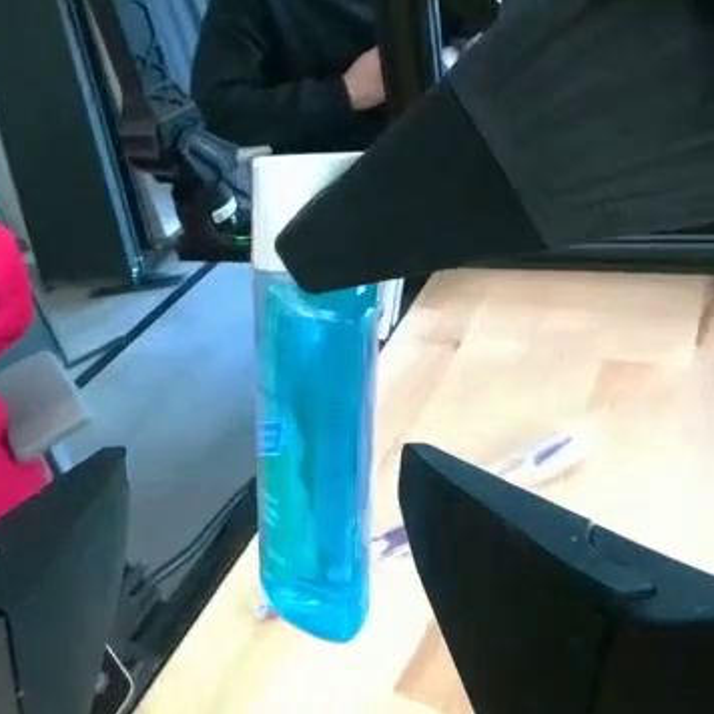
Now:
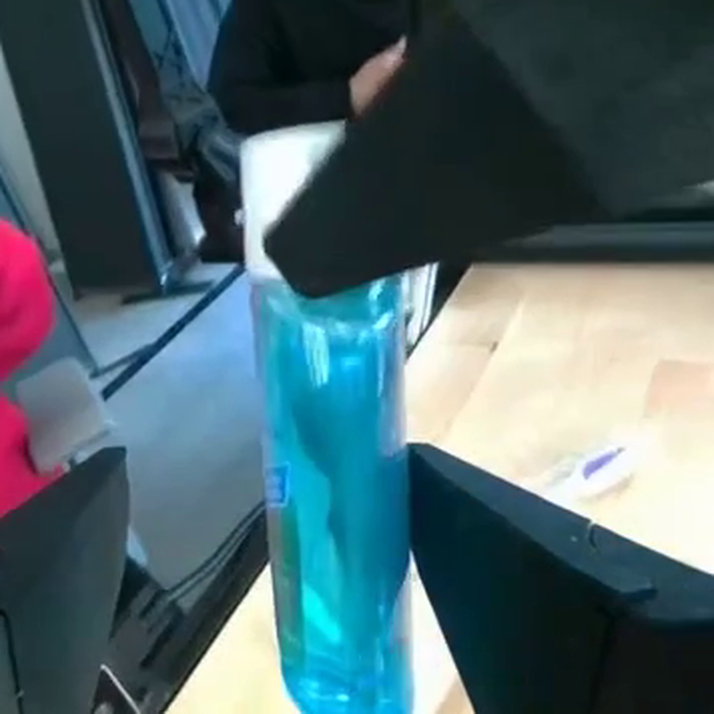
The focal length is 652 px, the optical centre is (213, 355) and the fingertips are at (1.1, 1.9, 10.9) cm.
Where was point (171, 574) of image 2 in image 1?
[155, 559]
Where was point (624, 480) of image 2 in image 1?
[572, 466]
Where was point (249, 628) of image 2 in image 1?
[234, 605]
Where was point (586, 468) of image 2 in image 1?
[538, 455]
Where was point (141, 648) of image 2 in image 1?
[131, 624]
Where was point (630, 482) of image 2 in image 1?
[578, 468]
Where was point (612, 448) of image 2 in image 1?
[561, 437]
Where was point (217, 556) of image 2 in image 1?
[199, 540]
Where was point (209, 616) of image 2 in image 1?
[194, 595]
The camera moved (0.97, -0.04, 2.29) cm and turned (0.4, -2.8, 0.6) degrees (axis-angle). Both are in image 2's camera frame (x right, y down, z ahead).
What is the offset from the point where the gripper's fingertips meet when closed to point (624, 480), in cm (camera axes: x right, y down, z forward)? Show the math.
In image 1: (572, 466)
Lens distortion: small
Without the rotation = (572, 466) rotated by (-0.4, 2.8, -0.6) degrees = (616, 470)
Shift in y = 470 − 480 = -10 px
Pixels from centre = 470 − 355 = 115 px
Depth = (focal length × move down − pixels from centre × move ahead) / shift = (652 × (-0.04) − 115 × 2.29) / (-10) = (-26.08 − 263.35) / (-10) = -289.43 / (-10) = 28.9 cm
Right of the camera ≈ 18.4 cm
Down from the camera ≈ 5.6 cm
From the fingertips = (right, down, depth) − fingertips = (18.4, 5.6, 28.9) − (1.1, 1.9, 10.9) = (17.3, 3.7, 18.0) cm
Would the fingertips close on that exact spot? no
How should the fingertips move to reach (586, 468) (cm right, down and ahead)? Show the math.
In image 1: (538, 455)
Lens distortion: small
Without the rotation = (538, 455) rotated by (-0.4, 2.8, -0.6) degrees = (580, 459)
Shift in y = 459 − 468 = -9 px, too small to triangulate
Depth ≈ 29.7 cm
Right of the camera ≈ 17.2 cm
Down from the camera ≈ 5.2 cm
From the fingertips = (right, down, depth) − fingertips = (17.2, 5.2, 29.7) − (1.1, 1.9, 10.9) = (16.1, 3.3, 18.8) cm
Would the fingertips close on that exact spot? no
